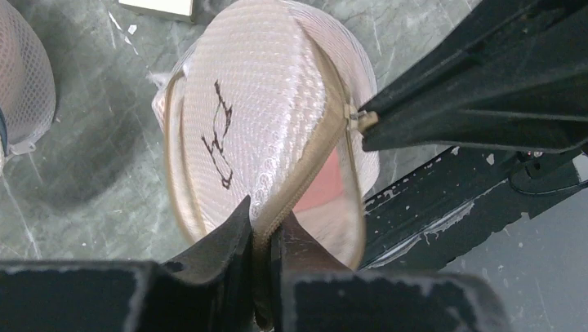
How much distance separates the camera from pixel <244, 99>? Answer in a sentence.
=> By my estimate, pixel <244, 99> is 6.0 inches from the camera.
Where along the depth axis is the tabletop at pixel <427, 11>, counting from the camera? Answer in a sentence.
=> The tabletop at pixel <427, 11> sits 13.0 inches from the camera.
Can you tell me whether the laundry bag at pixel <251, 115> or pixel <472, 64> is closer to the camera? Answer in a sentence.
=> Measured from the camera, the closer of the laundry bag at pixel <251, 115> and pixel <472, 64> is pixel <472, 64>.
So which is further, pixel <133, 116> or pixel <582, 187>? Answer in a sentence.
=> Between pixel <133, 116> and pixel <582, 187>, the one lying at greater depth is pixel <582, 187>.
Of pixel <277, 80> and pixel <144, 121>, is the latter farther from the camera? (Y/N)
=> Y.
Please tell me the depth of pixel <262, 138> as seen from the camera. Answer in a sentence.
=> From where the picture was taken, pixel <262, 138> is about 5.3 inches away.
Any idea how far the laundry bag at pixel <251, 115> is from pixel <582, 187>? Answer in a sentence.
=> As the crow flies, the laundry bag at pixel <251, 115> to pixel <582, 187> is 16.5 inches.
